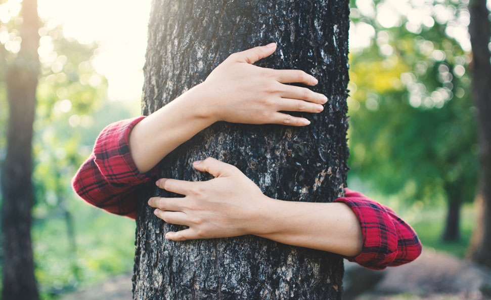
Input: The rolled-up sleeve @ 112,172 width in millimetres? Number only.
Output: 135
